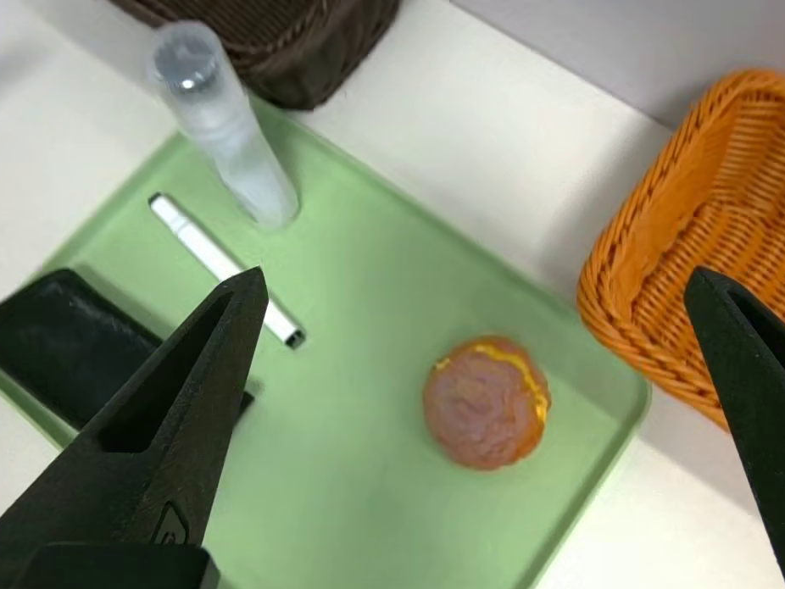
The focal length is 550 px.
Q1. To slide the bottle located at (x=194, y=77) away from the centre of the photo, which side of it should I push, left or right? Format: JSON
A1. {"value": "right"}

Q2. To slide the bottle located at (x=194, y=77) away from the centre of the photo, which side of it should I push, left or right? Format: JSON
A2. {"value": "right"}

